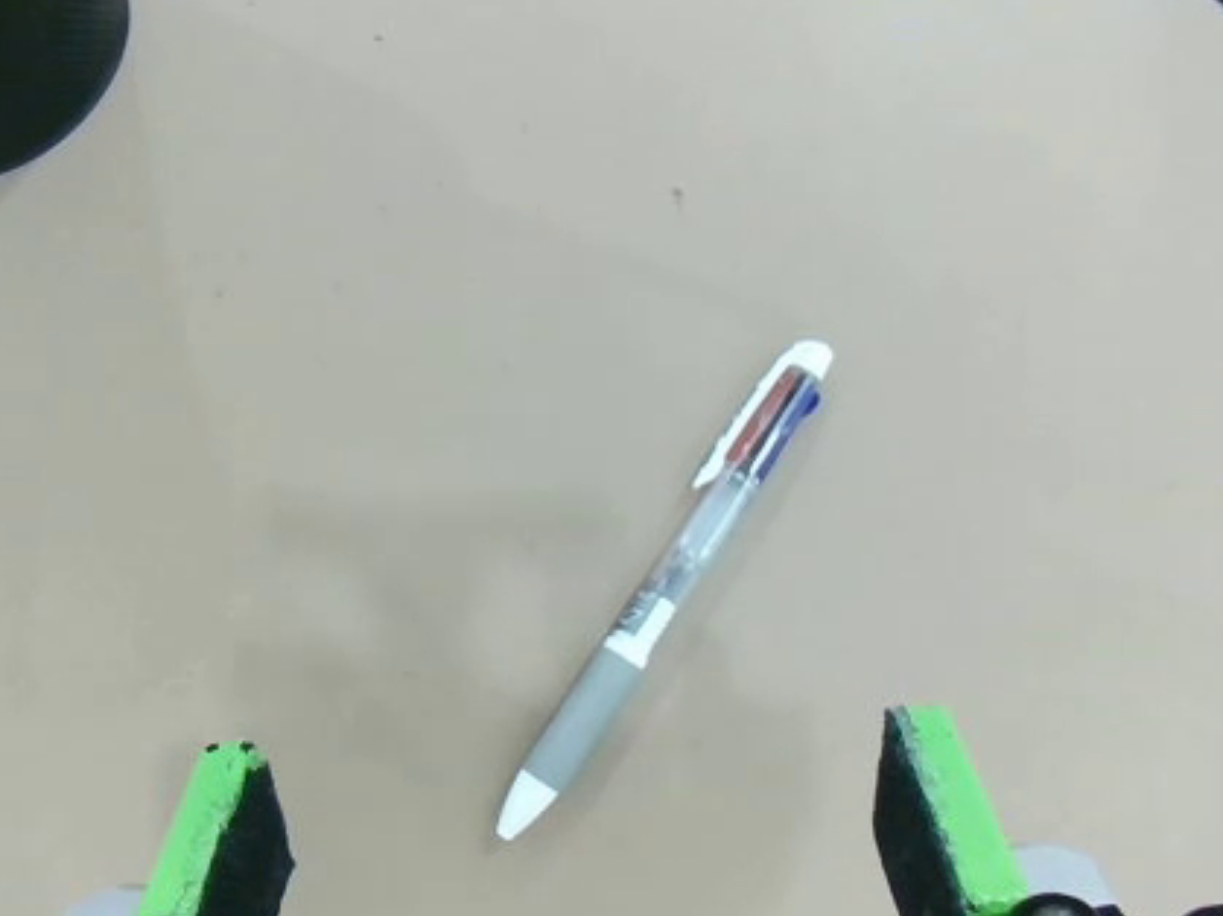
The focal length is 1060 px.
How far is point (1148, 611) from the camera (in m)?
0.27
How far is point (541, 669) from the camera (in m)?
0.25
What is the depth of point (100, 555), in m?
0.23
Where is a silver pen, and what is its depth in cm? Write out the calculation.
Position in the image: (675, 587)
Opposite edges: (499, 838), (820, 343)
Span in pixels = √((820 - 499)² + (838 - 343)²) = 590 px
True span ≈ 14.2 cm
Distance from the camera = focal length × true span / span in pixels = 1060 × 14.2 / 590 = 25.5 cm
